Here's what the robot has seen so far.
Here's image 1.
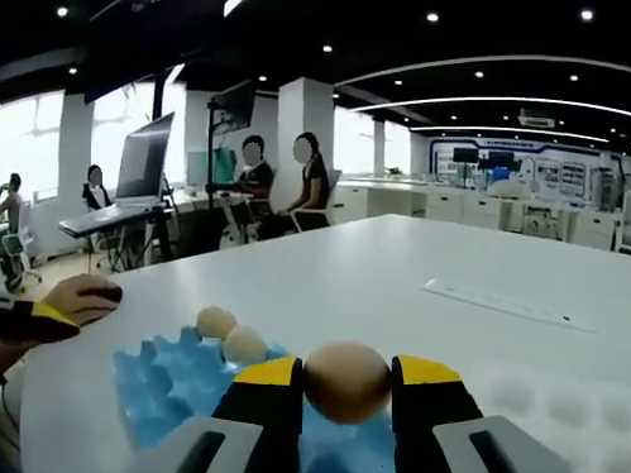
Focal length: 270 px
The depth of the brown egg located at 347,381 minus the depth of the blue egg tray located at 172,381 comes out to -3.1in.
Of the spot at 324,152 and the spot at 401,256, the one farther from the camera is the spot at 324,152.
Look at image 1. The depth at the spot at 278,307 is 14.6in.
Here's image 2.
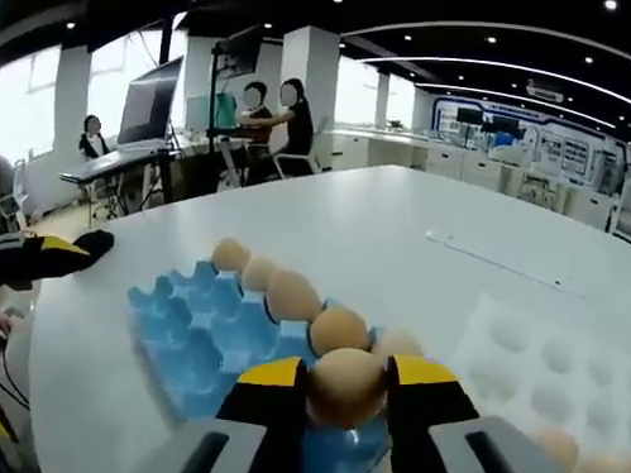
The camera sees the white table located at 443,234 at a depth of 17.3in.
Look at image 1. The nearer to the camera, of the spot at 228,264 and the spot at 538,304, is the spot at 538,304.
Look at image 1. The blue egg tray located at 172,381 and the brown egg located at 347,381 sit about 6.4in from each other.
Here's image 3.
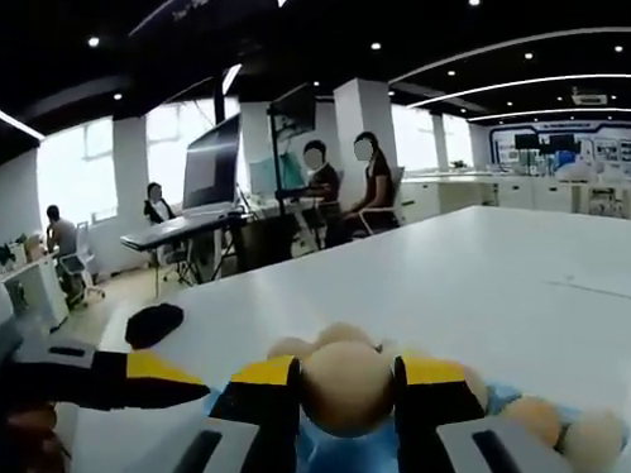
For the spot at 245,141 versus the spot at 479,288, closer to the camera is the spot at 479,288.
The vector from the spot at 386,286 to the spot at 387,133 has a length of 190.9in.
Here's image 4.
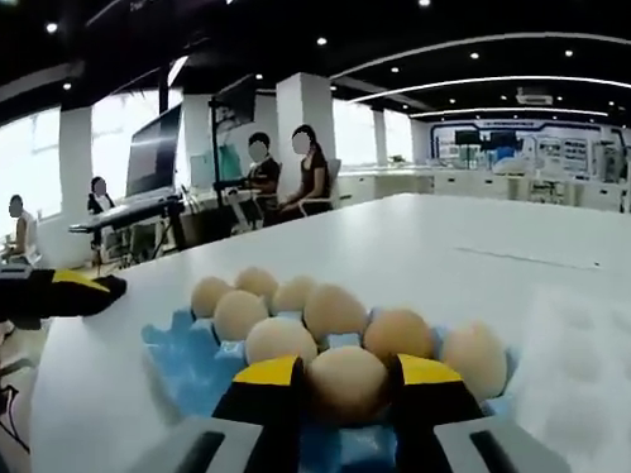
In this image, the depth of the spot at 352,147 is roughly 230.6in.
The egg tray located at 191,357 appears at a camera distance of 6.3in.
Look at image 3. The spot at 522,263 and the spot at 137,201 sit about 191.9in from each other.
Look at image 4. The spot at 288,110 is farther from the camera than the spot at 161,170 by 149.7in.
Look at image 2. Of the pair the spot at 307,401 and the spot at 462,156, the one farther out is the spot at 462,156.
